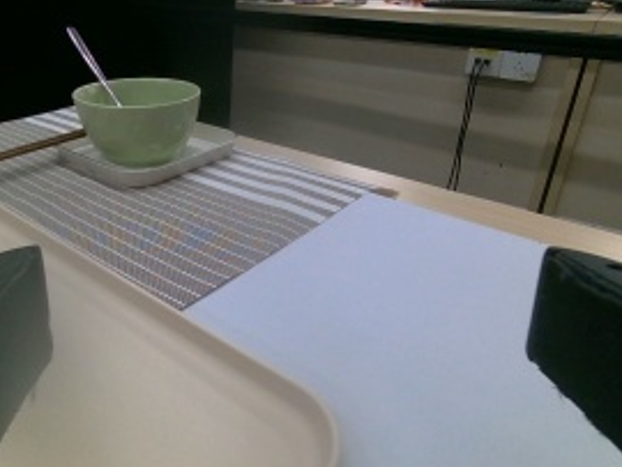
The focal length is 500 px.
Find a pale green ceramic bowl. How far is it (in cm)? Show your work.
Location: (137, 132)
Edge pixels: (81, 123), (194, 123)
Span in the image = 194 - 81 = 113 px
Physical span ~ 10.1 cm
Distance = focal length * physical span / span in the image = 500 * 10.1 / 113 = 44.7 cm
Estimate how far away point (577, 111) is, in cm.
123.7
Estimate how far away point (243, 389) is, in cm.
22.5
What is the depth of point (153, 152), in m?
0.458
